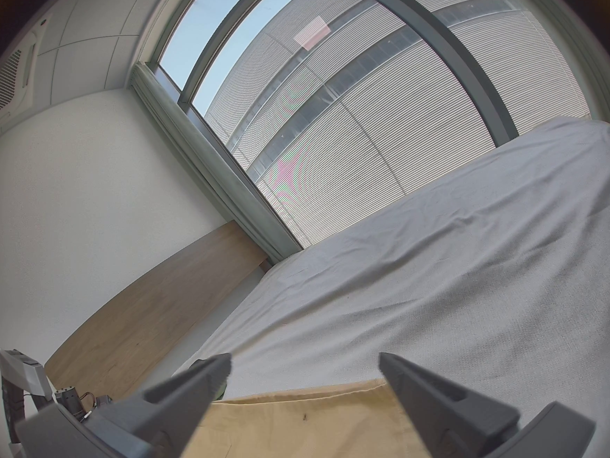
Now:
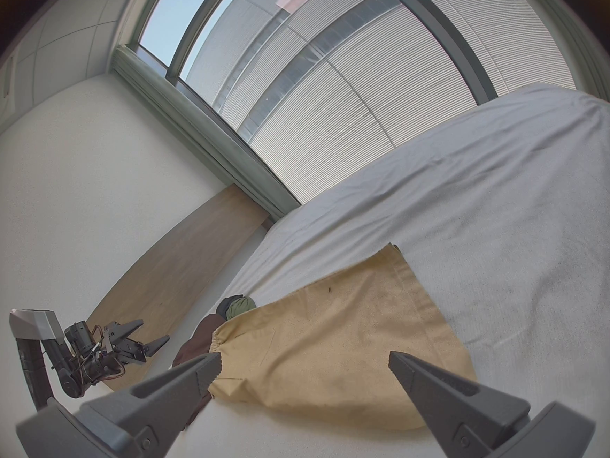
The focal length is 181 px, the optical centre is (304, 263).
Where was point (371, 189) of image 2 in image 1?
[380, 249]
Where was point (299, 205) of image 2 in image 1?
[300, 250]
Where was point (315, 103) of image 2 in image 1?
[323, 142]
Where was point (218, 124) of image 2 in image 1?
[223, 157]
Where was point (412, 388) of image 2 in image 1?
on the gripper
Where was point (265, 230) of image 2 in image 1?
[262, 272]
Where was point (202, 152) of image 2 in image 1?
[204, 184]
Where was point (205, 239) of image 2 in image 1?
[195, 278]
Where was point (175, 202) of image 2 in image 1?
[170, 234]
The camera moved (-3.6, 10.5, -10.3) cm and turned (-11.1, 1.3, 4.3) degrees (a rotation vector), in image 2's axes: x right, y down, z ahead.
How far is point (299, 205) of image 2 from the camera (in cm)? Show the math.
Same point in image 1: (300, 250)
Lens distortion: small
Without the rotation = (300, 250) rotated by (11.1, -1.3, -4.3) degrees = (293, 214)
Shift in y = 214 - 205 = 9 px, too small to triangulate
Depth by eye: about 131.3 cm
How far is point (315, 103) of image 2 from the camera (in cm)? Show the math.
Same point in image 1: (323, 142)
Lens distortion: too large to triangulate
Depth by eye: about 84.3 cm
